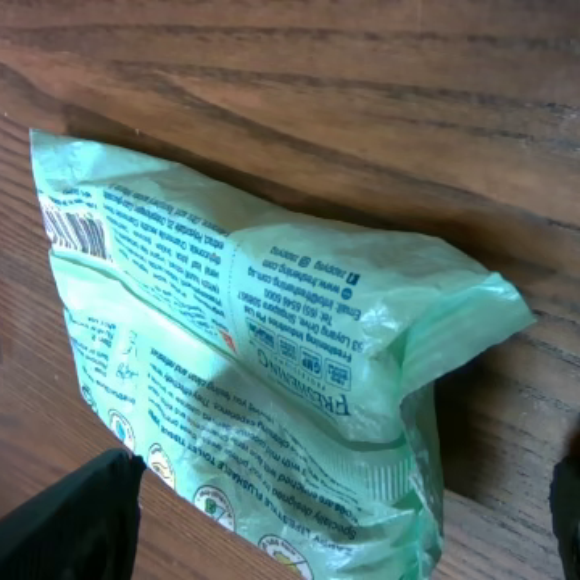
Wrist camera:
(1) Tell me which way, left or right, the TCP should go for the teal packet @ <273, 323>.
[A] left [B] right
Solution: [A]
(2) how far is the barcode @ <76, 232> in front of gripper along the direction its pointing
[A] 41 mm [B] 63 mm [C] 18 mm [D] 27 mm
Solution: [A]
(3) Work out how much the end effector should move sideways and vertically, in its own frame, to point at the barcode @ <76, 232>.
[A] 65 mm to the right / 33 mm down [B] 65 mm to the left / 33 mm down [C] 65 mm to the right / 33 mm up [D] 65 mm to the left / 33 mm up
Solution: [D]
